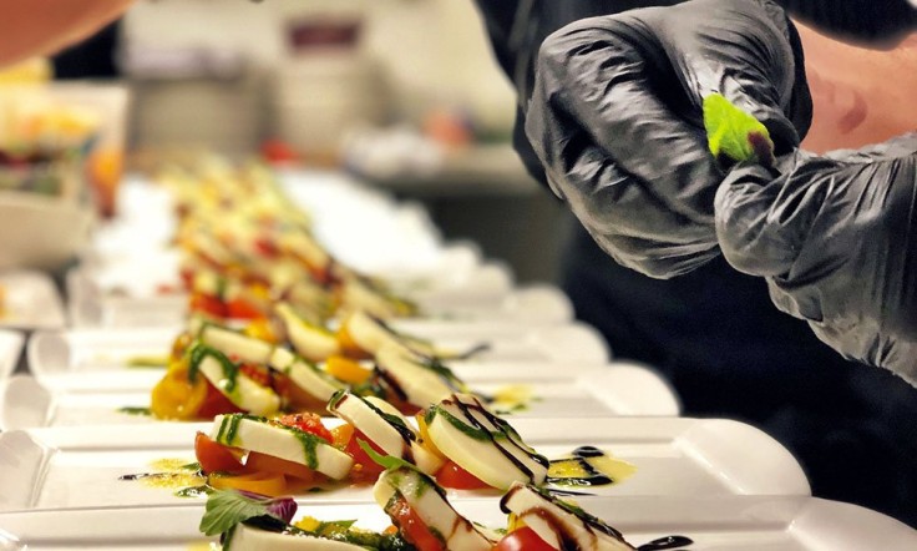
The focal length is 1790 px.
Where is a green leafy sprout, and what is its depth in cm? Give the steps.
Pixel: (735, 134)
Edges: (704, 105), (771, 165)
Apparent size = sqrt((771 - 704)^2 + (165 - 105)^2) = 90 px
Actual size ≈ 3.4 cm
Distance from the camera = focal length * actual size / apparent size = 1790 * 3.4 / 90 = 67.6 cm
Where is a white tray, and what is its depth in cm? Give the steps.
Pixel: (440, 333)
Edges: (26, 353), (604, 343)
Apparent size = sqrt((604 - 26)^2 + (353 - 343)^2) = 578 px
Actual size ≈ 34.1 cm
Distance from the camera = focal length * actual size / apparent size = 1790 * 34.1 / 578 = 105.6 cm
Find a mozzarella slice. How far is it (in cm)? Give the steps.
Pixel: (280, 444)
Edges: (213, 421), (350, 465)
Apparent size = sqrt((350 - 213)^2 + (465 - 421)^2) = 144 px
Actual size ≈ 6.0 cm
Distance from the camera = focal length * actual size / apparent size = 1790 * 6.0 / 144 = 74.6 cm
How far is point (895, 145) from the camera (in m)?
0.681
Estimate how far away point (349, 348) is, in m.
0.972
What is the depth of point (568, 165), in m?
0.736
